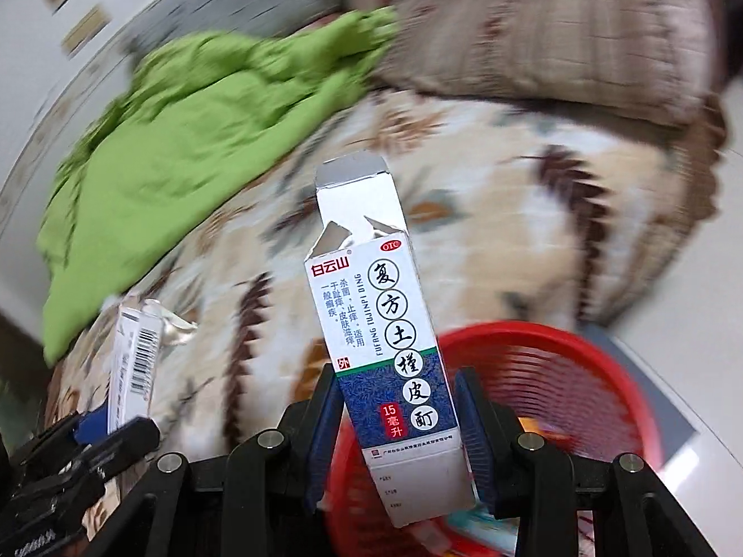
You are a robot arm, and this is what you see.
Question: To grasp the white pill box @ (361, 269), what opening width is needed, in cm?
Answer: About 3.3 cm.

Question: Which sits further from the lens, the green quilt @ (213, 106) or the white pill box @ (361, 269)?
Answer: The green quilt is farther.

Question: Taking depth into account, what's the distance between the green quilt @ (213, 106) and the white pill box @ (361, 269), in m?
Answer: It comes to 0.802 m.

